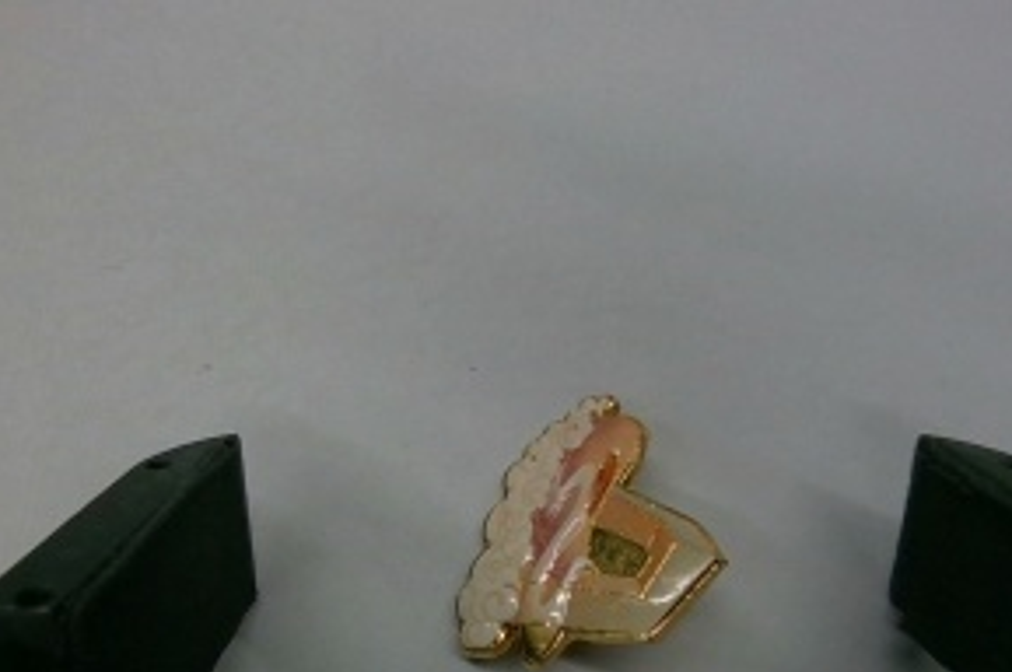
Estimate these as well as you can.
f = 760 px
Edge to edge, how wide is the small enamel pin? No need to be exact. Tell me briefly.
About 0.03 meters.
What distance separates the small enamel pin from the camera? No need to be exact. Answer in a sentence.
I'd say 0.09 meters.
